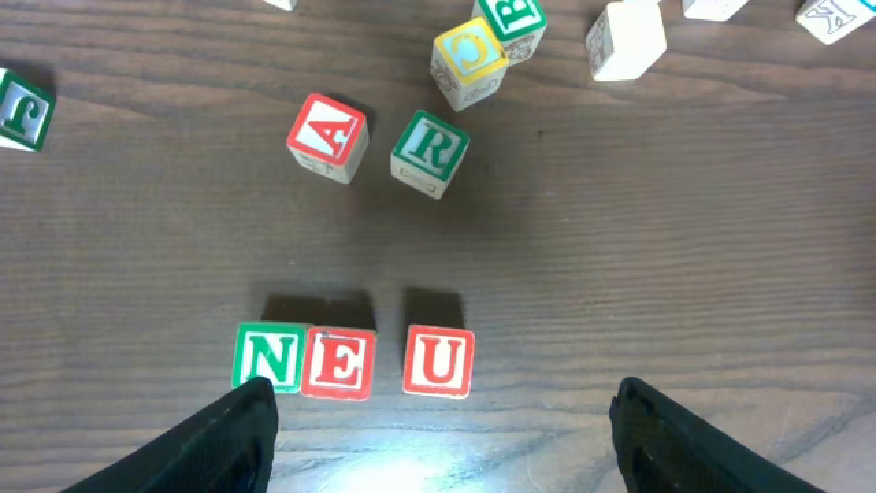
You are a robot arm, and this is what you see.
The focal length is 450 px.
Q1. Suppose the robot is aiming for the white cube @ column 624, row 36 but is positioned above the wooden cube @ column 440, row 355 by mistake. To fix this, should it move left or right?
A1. right

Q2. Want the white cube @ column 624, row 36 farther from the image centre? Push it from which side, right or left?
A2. left

